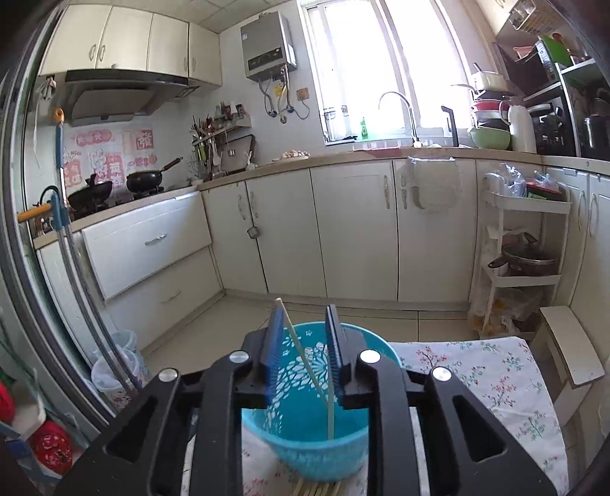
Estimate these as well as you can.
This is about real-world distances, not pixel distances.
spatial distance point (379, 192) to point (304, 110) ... 92.4 centimetres
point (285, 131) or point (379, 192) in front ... Point (379, 192)
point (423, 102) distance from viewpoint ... 114.3 centimetres
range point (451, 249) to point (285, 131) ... 130.4 centimetres
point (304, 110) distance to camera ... 139.1 centimetres
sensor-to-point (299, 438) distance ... 22.2 centimetres
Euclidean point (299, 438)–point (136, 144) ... 194.1 centimetres
